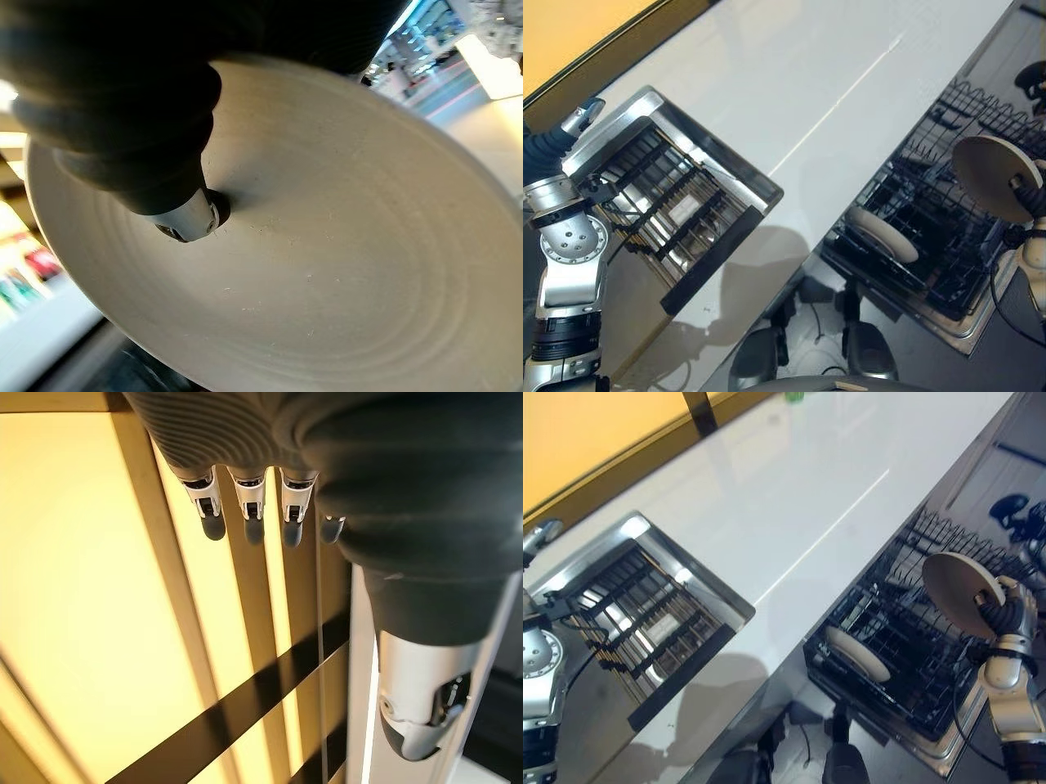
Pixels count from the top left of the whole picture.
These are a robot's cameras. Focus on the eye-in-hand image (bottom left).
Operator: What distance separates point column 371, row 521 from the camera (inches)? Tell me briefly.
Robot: Depth: 2.5 inches.
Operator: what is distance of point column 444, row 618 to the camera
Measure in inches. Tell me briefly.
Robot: The depth is 2.7 inches.
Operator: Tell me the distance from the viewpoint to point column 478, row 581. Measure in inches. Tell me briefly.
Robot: Close to 2.4 inches.
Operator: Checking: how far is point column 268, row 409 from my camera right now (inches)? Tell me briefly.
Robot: Its depth is about 2.4 inches.
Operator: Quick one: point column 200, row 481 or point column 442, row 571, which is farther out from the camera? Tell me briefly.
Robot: My answer is point column 200, row 481.
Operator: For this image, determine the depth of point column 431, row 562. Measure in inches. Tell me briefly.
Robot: The depth is 2.4 inches.
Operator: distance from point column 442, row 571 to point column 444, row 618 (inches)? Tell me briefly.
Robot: Estimated: 0.6 inches.
